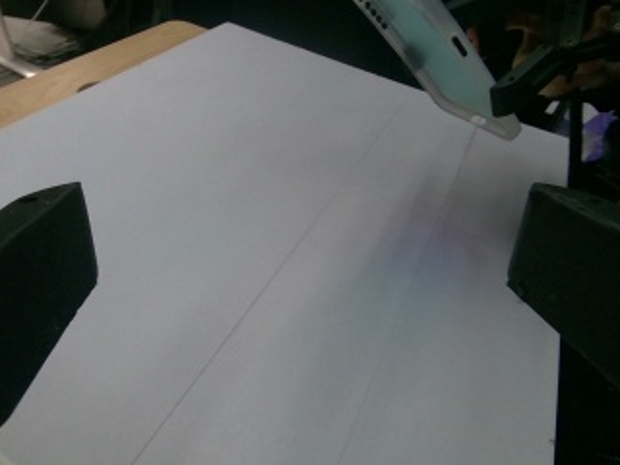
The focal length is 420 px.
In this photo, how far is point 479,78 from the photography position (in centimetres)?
24.0

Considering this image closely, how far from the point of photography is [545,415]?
0.28m

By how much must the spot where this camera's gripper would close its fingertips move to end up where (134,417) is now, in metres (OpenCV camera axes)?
(-0.092, 0.107, 0.115)

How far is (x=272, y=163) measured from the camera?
0.41 meters

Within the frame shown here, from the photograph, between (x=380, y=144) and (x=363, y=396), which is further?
(x=380, y=144)

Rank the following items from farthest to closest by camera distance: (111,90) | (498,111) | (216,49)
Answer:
(216,49) > (111,90) > (498,111)

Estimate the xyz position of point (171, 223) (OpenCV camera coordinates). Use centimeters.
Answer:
(-11.1, -0.7, 32.9)

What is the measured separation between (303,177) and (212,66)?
235 mm

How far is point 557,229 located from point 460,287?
10.74 inches

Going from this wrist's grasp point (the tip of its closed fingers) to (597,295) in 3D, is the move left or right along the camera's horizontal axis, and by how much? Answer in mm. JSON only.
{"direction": "right", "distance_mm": 53}

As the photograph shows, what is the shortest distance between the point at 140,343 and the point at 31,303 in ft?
0.67

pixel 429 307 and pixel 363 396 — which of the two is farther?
pixel 429 307

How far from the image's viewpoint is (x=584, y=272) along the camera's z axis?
7.7 cm

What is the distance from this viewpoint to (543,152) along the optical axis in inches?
20.77

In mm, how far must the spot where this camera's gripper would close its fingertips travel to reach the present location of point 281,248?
227

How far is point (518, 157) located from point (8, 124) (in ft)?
1.78

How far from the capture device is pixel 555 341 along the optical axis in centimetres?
32.2

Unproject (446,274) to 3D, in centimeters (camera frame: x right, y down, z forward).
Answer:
(10.9, 3.4, 34.9)

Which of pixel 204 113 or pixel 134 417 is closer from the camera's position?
pixel 134 417

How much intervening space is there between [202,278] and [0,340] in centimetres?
24.2

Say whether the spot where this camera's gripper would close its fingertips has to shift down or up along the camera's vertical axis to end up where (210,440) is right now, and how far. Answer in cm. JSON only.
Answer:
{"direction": "down", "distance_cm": 11.8}

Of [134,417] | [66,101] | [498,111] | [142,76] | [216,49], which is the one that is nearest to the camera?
[134,417]

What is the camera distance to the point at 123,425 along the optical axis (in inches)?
8.61

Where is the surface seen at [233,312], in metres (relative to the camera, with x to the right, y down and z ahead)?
(-0.052, 0.055, 0.283)

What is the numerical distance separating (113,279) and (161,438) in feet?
0.38

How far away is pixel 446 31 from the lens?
8.48 inches

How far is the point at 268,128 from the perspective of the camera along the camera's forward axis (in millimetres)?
450
